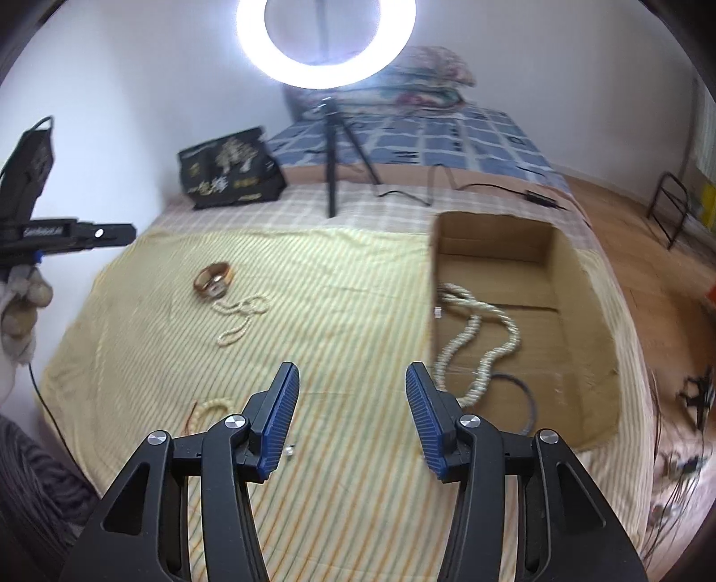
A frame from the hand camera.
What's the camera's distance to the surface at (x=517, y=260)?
308 millimeters
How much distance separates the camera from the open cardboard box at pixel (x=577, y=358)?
202 millimeters
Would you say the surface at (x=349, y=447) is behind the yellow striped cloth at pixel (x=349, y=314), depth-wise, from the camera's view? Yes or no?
No
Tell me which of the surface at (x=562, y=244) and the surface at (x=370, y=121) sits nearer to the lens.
The surface at (x=562, y=244)
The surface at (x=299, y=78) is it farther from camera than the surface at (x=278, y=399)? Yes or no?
Yes
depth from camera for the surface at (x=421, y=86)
811 millimeters
